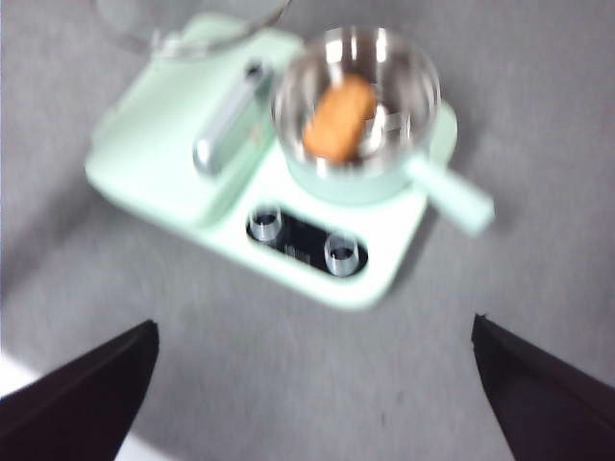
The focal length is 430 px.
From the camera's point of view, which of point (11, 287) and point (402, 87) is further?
point (11, 287)

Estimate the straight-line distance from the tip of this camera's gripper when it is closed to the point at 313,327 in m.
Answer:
0.345

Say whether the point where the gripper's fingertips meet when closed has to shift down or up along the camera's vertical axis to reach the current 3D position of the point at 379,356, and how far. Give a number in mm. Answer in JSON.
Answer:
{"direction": "down", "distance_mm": 101}

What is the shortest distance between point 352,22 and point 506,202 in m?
0.335

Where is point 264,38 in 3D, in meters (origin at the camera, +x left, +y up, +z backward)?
(0.058, 0.218, -0.498)

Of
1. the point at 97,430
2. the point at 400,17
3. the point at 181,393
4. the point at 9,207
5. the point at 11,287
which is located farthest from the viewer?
the point at 400,17

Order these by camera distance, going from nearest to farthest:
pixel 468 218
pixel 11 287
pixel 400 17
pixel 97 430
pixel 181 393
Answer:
pixel 97 430 → pixel 468 218 → pixel 181 393 → pixel 11 287 → pixel 400 17

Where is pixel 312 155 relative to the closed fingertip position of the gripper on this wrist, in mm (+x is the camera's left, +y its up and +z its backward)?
(3, 96, -262)

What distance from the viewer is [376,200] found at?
1.417 feet

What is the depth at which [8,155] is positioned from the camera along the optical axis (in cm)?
59.3

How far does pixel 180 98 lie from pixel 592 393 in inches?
18.93

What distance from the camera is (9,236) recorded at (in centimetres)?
54.4

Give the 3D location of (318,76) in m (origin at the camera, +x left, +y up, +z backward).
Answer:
(-0.003, 0.141, -0.401)

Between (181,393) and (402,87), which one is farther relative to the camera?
(181,393)

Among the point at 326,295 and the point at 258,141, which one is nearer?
the point at 326,295

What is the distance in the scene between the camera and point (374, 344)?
17.60 inches

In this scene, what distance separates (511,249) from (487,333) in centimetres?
39.6

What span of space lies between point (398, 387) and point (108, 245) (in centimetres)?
37.1

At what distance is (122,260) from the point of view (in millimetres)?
514

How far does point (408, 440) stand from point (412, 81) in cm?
33.3

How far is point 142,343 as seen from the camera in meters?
0.112

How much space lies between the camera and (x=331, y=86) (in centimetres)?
40.8

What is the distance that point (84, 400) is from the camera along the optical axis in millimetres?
89

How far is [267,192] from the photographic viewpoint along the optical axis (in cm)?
46.5

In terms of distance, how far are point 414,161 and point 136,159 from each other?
286mm

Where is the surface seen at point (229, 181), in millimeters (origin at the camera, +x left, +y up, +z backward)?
(88, 48, -443)

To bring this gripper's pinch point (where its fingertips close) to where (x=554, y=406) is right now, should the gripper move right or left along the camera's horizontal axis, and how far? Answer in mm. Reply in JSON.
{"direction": "right", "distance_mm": 47}
